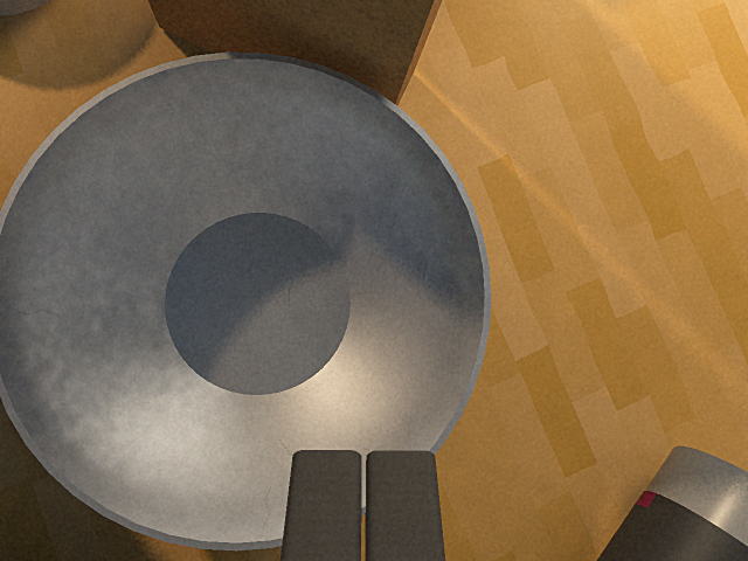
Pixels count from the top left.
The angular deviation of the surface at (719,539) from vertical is 48 degrees.
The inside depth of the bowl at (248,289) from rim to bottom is 35 mm.
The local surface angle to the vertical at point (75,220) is 39 degrees.
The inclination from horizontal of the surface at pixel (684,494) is 72 degrees.
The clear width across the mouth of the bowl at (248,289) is 109 mm.
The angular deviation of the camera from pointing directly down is 9 degrees.
